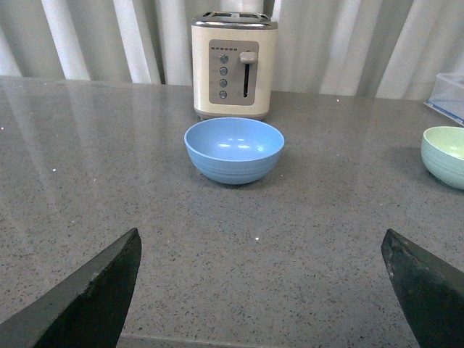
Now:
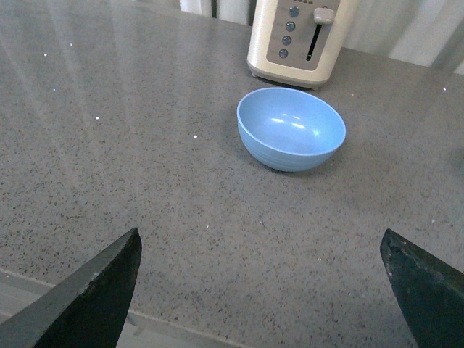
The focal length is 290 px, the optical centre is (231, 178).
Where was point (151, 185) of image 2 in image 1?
[110, 215]
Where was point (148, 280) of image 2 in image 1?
hidden
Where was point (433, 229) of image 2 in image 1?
[382, 210]
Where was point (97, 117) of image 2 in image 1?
[54, 169]
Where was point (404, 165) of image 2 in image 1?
[347, 166]
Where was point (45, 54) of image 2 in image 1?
[2, 128]
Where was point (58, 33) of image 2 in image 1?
[15, 111]
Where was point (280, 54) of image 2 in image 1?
[220, 95]
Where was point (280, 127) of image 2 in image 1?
[227, 150]
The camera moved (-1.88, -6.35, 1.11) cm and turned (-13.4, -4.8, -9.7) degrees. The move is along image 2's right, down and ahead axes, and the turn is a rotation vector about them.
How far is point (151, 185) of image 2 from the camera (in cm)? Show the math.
Same point in image 1: (110, 215)
Lens distortion: small
With the camera's turn undone = (110, 215) rotated by (13.4, 4.8, 9.7) degrees = (138, 129)
Parallax in y = 129 − 185 = -56 px
Pixels from centre = 129 − 178 = -49 px
Depth = (focal length × move down − pixels from centre × move ahead) ÷ parallax = (290 × (-6.35) − (-49) × 1.11) ÷ (-56) = (-1841.5 − (-54.39)) ÷ (-56) = -1787.11 ÷ (-56) = 31.9 cm
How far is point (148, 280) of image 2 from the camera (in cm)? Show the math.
Same point in image 1: hidden, so can't triangulate
Estimated depth ≈ 24.7 cm
